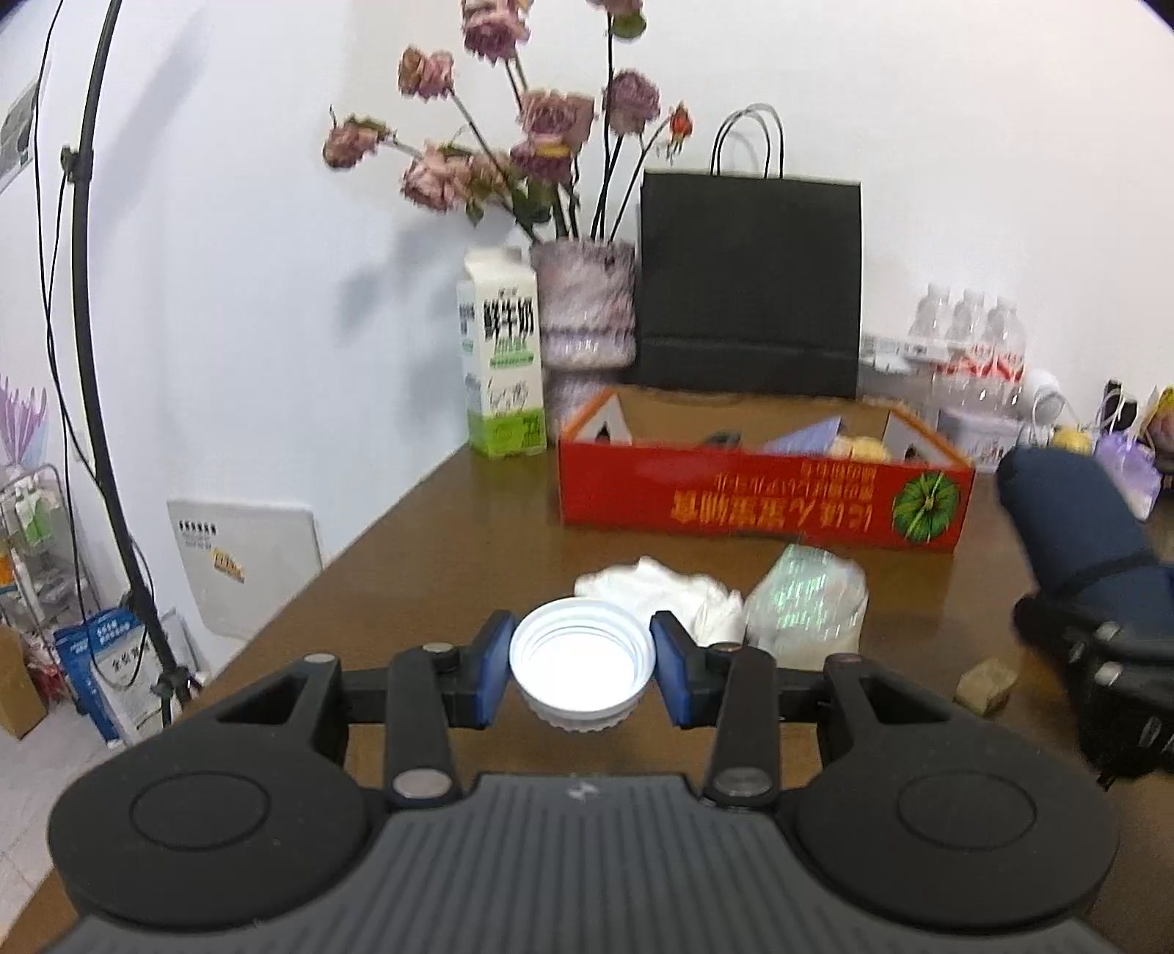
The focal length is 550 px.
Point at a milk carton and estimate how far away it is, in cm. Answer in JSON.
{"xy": [499, 289], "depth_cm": 55.4}
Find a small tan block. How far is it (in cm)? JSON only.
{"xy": [984, 687], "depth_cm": 20.7}
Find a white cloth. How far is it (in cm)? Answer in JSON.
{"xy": [646, 588], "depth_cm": 31.7}
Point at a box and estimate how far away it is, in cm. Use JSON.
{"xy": [633, 461], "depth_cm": 39.8}
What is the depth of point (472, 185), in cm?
51.4
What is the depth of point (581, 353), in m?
0.598
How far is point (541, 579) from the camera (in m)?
0.357
